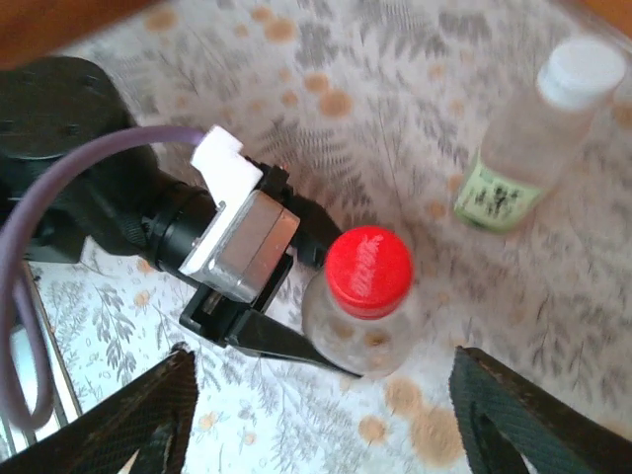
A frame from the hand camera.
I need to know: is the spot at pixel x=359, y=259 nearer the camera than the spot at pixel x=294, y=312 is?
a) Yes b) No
a) Yes
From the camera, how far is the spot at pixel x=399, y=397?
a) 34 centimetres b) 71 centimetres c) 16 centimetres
a) 34 centimetres
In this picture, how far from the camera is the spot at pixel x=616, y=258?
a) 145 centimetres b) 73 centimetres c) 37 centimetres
c) 37 centimetres
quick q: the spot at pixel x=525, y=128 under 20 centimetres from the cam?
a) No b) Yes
a) No
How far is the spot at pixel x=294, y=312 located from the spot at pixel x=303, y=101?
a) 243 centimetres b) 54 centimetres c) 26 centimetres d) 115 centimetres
c) 26 centimetres
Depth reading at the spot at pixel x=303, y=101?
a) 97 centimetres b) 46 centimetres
b) 46 centimetres
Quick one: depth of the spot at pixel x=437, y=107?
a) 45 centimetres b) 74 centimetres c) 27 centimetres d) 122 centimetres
a) 45 centimetres
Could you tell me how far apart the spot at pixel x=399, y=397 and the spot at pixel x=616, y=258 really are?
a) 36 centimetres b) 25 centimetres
b) 25 centimetres
